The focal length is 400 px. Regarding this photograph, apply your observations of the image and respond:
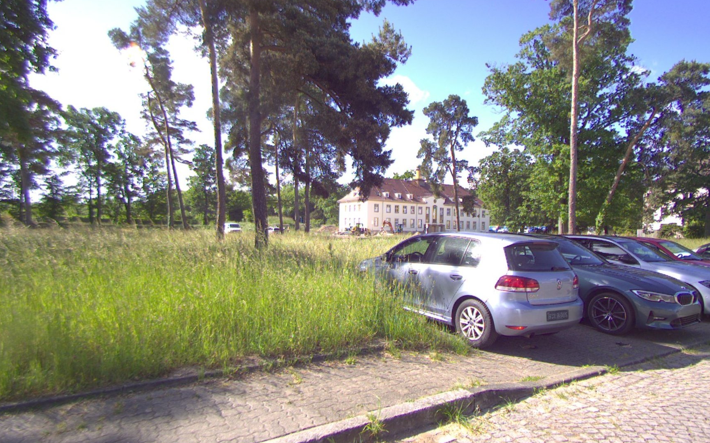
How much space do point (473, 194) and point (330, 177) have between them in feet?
75.5

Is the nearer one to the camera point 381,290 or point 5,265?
point 5,265

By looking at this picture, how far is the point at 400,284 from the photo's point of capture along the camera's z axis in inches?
224

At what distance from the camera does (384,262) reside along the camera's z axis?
6132 mm

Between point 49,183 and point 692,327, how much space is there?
96.0 m

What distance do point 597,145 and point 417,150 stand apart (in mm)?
23355

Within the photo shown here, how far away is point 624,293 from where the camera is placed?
6.06 m

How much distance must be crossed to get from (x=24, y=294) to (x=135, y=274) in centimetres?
92

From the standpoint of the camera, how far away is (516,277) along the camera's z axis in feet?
16.6

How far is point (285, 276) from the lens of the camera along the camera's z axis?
5446 mm

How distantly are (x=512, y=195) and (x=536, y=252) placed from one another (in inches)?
2979

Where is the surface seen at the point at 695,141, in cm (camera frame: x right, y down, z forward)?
(4336, -979, 5175)

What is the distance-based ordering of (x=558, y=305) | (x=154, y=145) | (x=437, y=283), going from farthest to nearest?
1. (x=154, y=145)
2. (x=437, y=283)
3. (x=558, y=305)

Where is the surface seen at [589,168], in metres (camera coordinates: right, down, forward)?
(30.85, -6.63, 53.35)

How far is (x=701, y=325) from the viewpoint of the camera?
6.71 m

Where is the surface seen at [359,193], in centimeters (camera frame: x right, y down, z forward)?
(12, -73, 1079)

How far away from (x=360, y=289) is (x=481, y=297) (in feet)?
5.21

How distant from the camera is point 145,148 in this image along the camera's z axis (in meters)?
51.0

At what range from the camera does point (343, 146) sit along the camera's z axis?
1164 centimetres

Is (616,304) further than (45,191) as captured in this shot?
No

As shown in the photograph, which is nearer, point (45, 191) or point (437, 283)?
point (437, 283)

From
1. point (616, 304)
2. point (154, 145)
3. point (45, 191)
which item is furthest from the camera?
point (45, 191)

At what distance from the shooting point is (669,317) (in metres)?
6.00
